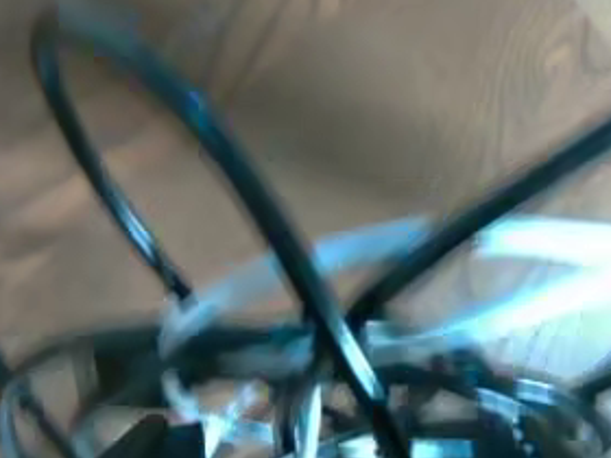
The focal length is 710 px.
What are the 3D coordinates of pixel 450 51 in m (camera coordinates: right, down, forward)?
(0.121, -0.148, 0.579)

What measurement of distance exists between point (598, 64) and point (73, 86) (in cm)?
60.3

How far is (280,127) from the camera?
42.7cm

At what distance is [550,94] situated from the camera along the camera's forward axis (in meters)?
0.657

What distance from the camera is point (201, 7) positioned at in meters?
0.428

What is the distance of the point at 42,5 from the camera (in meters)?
0.361

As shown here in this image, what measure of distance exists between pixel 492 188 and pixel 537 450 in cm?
47.0

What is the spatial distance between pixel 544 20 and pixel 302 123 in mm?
399

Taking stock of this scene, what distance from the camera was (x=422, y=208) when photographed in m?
0.476

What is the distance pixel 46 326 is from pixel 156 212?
0.259ft

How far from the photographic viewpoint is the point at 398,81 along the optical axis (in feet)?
1.696

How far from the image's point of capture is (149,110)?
37.5cm

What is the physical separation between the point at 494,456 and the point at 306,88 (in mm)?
381

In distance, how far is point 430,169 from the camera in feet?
1.633

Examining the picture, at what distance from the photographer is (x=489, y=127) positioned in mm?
567

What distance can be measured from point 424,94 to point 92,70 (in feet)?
0.851

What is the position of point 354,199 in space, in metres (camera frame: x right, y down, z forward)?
(0.031, -0.018, 0.440)

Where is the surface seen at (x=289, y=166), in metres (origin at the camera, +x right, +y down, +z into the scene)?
(-0.009, -0.037, 0.418)
